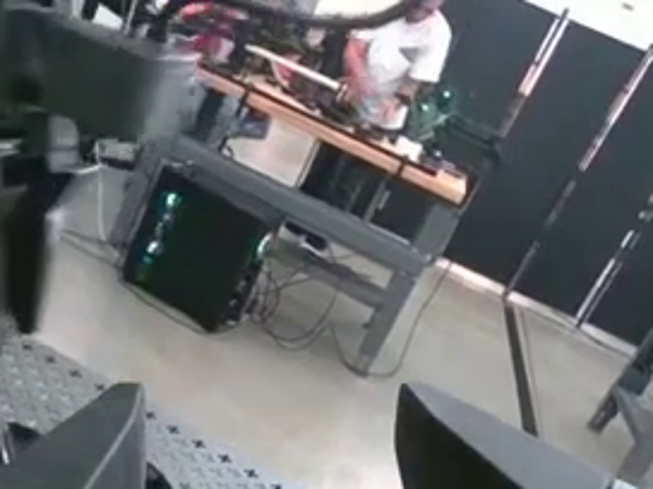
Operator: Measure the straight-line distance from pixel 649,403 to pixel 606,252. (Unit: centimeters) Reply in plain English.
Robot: The straight-line distance between pixel 649,403 and pixel 606,252 is 124 cm.
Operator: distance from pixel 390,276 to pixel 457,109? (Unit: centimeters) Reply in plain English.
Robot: The segment joining pixel 390,276 and pixel 457,109 has a length of 69 cm.
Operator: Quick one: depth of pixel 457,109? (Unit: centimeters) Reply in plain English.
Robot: The distance from the camera to pixel 457,109 comes out to 311 cm.
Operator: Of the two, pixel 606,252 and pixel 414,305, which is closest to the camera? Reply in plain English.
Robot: In this photo, of pixel 606,252 and pixel 414,305, the one closer to the camera is pixel 414,305.
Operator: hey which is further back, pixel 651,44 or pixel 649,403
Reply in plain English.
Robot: Ranking pixel 651,44 and pixel 649,403 by depth, the farther comes out as pixel 651,44.
